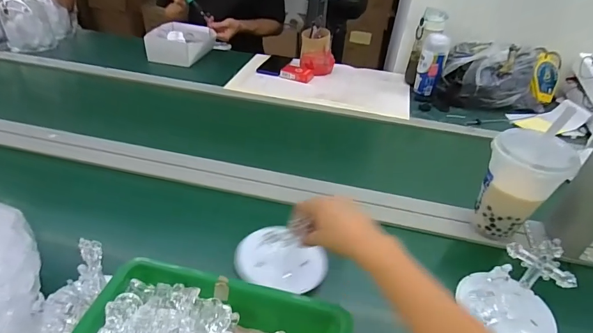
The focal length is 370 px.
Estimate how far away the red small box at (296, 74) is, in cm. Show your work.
Edge pixels: (281, 69), (313, 77)
True size: about 9.9 cm
Apparent size = sqrt((313 - 281)^2 + (77 - 69)^2) = 33 px
Distance = focal length * true size / apparent size = 370 * 9.9 / 33 = 111.0 cm
